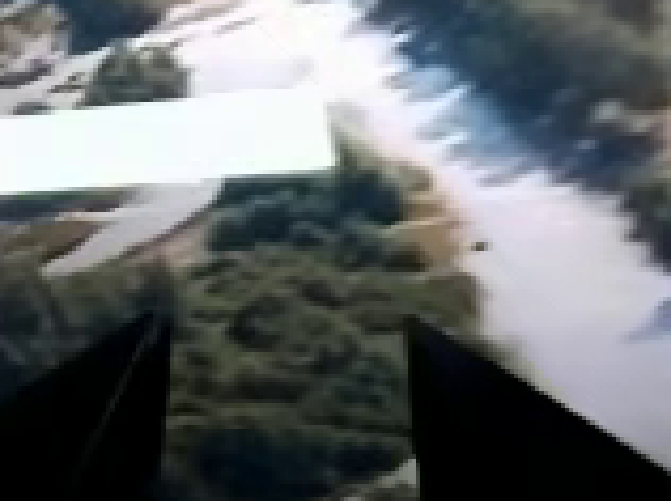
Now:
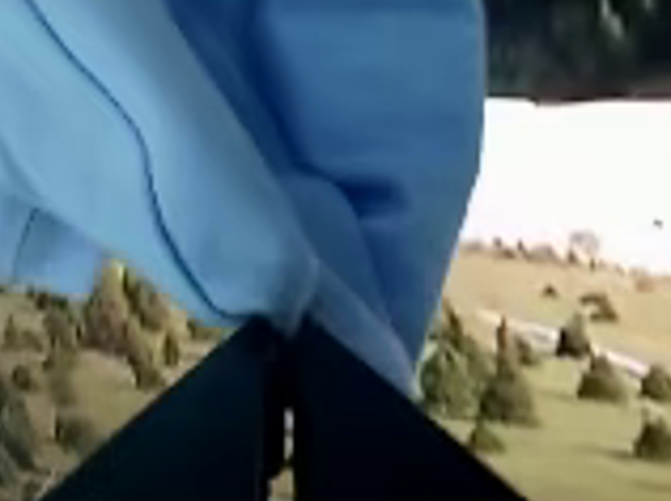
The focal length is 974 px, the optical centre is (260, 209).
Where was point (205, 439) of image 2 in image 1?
on the gripper
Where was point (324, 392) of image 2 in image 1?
on the gripper
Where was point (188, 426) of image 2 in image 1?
on the gripper
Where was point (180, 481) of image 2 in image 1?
on the gripper
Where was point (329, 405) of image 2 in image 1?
on the gripper
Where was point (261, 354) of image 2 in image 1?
on the gripper
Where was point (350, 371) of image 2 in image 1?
on the gripper
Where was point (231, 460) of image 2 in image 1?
on the gripper
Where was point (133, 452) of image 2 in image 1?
on the gripper
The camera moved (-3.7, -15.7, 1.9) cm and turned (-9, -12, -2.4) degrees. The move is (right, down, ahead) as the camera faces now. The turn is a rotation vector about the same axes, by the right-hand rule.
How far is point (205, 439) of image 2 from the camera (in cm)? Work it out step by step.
In image 1: it moves with the camera, so can't triangulate
Estimated depth ≈ 11.5 cm
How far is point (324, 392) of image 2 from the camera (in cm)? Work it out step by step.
In image 1: it moves with the camera, so can't triangulate
Estimated depth ≈ 13.0 cm
